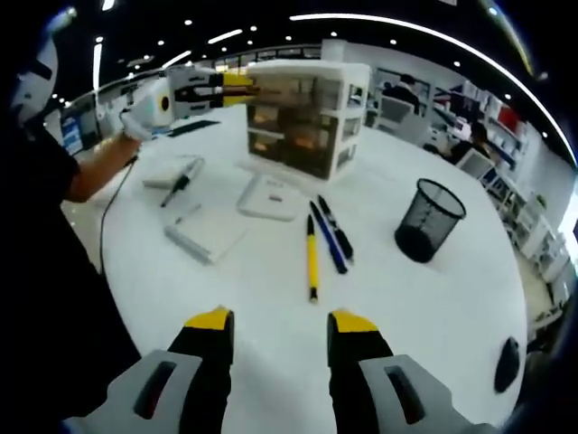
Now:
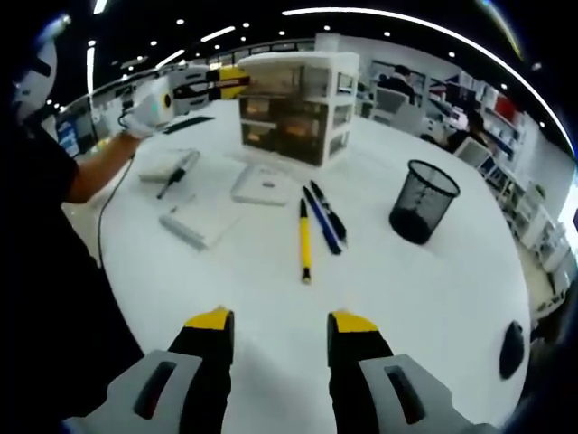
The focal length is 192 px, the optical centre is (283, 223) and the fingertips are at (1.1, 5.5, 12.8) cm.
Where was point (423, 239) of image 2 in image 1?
[427, 257]
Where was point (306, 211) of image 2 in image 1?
[313, 228]
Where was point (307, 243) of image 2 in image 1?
[314, 262]
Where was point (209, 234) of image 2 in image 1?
[215, 249]
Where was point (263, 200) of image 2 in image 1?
[270, 214]
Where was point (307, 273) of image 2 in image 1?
[314, 293]
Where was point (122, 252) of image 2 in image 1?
[124, 261]
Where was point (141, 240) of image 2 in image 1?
[144, 250]
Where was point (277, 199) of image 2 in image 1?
[284, 214]
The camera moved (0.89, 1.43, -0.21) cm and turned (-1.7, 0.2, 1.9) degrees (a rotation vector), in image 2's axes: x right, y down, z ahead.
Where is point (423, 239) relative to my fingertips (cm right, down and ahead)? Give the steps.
Match in image 1: (427, 257)
Lens distortion: too large to triangulate
Estimated depth ~ 22.7 cm
Right of the camera ~ 20.5 cm
Down from the camera ~ 2.2 cm
Offset = (right, down, depth) - fingertips = (20.5, 2.2, 22.7) - (1.1, 5.5, 12.8) = (19.4, -3.3, 9.9) cm
Between the fingers? no
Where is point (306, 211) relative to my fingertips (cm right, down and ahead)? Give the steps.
Match in image 1: (313, 228)
Lens distortion: small
With the camera's turn undone = (313, 228) rotated by (1.7, -0.2, -1.9) degrees = (312, 221)
Parallax in y = 221 - 211 = 10 px
Pixels from centre = 221 - 223 = -2 px
Depth = (focal length * move down - pixels from centre * move ahead) / parallax = (192 * 1.43 - (-2) * (-0.21)) / 10 = (274.56 - 0.42) / 10 = 274.14 / 10 = 27.4 cm
Right of the camera = (x - centre x) * depth / focal length = (306 - 283) * 27.4 / 192 = 3.3 cm
Down from the camera = (y - centre y) * depth / focal length = (211 - 223) * 27.4 / 192 = -1.7 cm
Offset = (right, down, depth) - fingertips = (3.3, -1.7, 27.4) - (1.1, 5.5, 12.8) = (2.2, -7.2, 14.6) cm
Between the fingers? no
